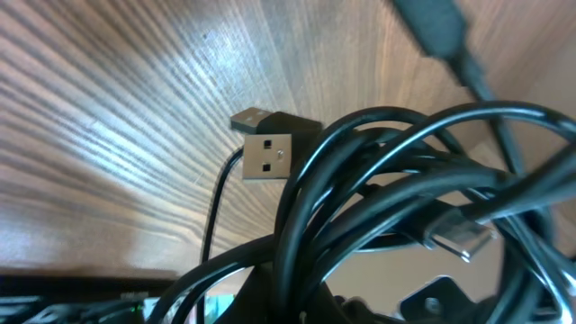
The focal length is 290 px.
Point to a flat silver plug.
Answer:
(459, 238)

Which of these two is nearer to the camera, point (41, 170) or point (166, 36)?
point (166, 36)

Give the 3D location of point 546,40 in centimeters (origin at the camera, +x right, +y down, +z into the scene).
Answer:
(38.7, -18.3, 43.3)

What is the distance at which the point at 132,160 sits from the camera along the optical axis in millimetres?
201

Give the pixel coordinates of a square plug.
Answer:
(268, 155)

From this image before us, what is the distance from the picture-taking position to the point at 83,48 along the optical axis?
0.433 ft

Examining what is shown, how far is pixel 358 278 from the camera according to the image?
2.526ft

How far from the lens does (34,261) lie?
233 millimetres

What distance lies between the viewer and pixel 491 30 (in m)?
0.321

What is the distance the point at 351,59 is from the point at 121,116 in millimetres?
173

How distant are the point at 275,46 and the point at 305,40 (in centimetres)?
2.3

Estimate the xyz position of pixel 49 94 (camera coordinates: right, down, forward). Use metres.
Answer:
(-0.116, -0.033, 0.141)

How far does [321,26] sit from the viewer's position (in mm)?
194

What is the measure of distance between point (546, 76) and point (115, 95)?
0.713 meters

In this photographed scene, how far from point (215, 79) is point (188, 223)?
18.6cm

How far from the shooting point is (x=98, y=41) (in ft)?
0.437

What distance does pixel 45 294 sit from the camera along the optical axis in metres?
0.252

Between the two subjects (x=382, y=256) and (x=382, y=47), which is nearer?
(x=382, y=47)

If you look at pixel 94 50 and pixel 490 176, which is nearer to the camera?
pixel 490 176
